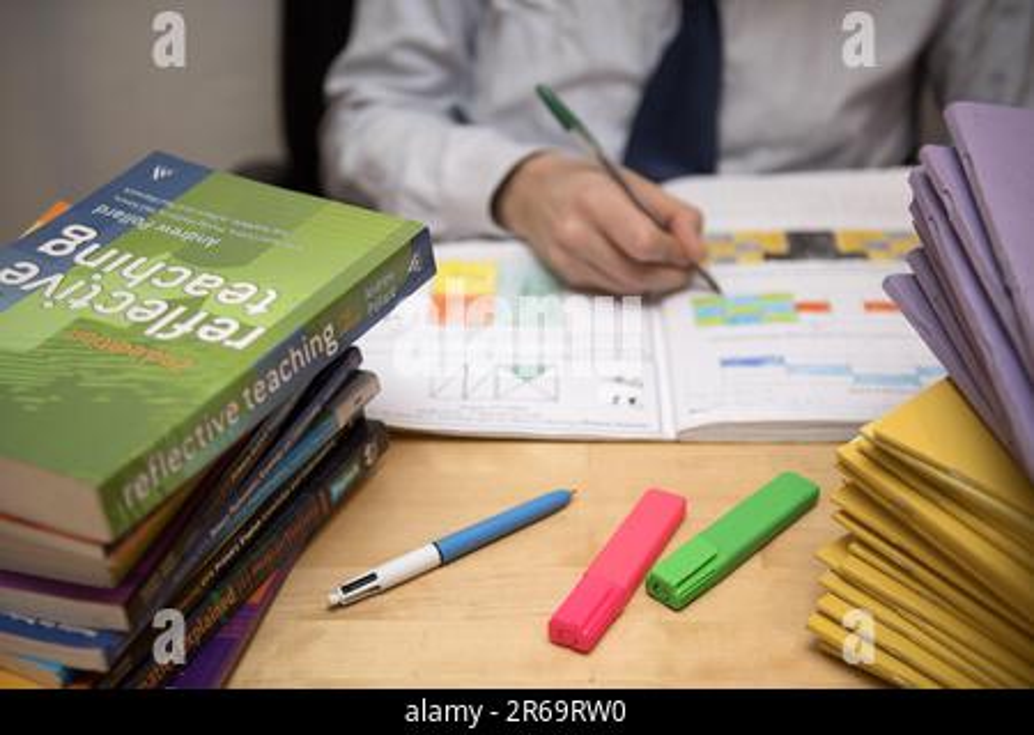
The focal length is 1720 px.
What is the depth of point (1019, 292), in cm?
78.9
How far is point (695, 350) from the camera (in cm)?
103.0
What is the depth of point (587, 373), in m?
1.02
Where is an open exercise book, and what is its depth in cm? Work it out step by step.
Location: (683, 341)
Edges: (371, 368), (885, 295)
Apparent size = √((885 - 371)² + (368 - 295)²) = 519 px
Physical size ≈ 31.3 cm
Depth = focal length × physical size / apparent size = 1720 × 31.3 / 519 = 103.7 cm
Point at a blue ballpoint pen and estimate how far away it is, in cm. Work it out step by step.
Location: (449, 547)
Edges: (329, 602), (573, 492)
Apparent size = √((573 - 329)² + (602 - 492)²) = 268 px
Physical size ≈ 13.8 cm
Depth = focal length × physical size / apparent size = 1720 × 13.8 / 268 = 88.6 cm
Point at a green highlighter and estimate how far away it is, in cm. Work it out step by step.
Location: (729, 540)
Edges: (651, 596), (809, 481)
Apparent size = √((809 - 651)² + (596 - 481)²) = 195 px
Physical size ≈ 10.0 cm
Depth = focal length × physical size / apparent size = 1720 × 10.0 / 195 = 88.2 cm
